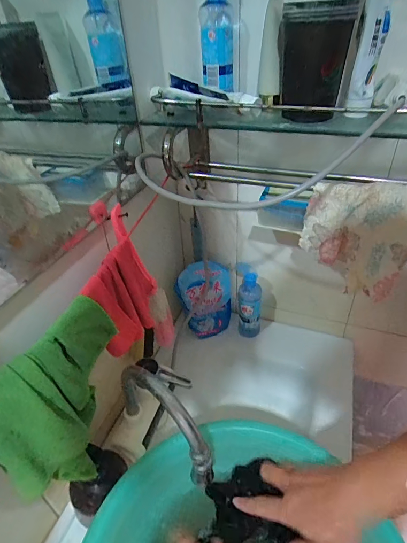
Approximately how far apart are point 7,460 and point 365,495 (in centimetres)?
34.7

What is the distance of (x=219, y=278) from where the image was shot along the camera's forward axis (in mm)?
738

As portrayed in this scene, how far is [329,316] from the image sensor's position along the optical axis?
2.434 ft

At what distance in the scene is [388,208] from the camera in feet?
1.502

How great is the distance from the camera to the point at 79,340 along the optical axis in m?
0.393

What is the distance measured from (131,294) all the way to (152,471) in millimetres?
243

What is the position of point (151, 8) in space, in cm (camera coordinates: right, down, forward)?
(-8.3, -42.1, 51.9)

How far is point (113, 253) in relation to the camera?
1.419 ft

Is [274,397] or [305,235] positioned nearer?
[305,235]

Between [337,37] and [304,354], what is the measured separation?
0.582m

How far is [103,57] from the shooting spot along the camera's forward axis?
1.764ft

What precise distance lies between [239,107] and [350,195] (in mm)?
197

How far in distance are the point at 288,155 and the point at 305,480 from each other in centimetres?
46.6

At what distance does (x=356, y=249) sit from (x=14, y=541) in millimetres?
616

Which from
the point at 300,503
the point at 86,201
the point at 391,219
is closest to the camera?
the point at 300,503

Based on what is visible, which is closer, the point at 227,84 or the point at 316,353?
the point at 227,84

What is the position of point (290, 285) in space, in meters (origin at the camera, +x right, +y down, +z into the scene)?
(0.189, 0.030, 0.737)

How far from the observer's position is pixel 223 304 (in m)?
0.763

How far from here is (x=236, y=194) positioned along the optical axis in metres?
0.650

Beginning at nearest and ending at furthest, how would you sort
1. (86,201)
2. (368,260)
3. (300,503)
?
(300,503) < (368,260) < (86,201)

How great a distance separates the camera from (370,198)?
463mm

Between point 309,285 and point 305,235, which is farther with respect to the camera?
point 309,285

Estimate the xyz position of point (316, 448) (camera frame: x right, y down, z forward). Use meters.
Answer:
(0.151, 0.236, 0.462)
